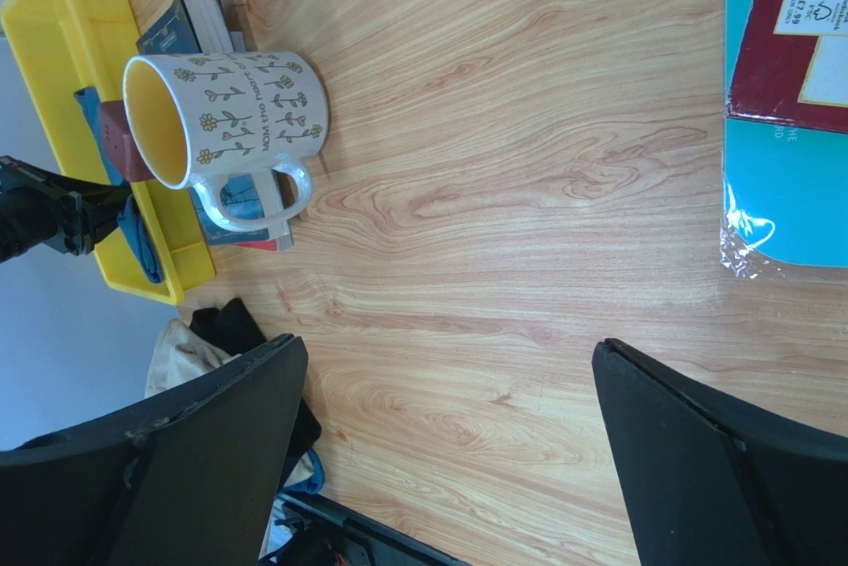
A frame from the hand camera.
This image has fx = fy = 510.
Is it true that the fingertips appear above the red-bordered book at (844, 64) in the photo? no
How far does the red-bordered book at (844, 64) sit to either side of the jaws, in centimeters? right by 15.1cm
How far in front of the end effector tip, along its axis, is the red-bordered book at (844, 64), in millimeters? 104mm
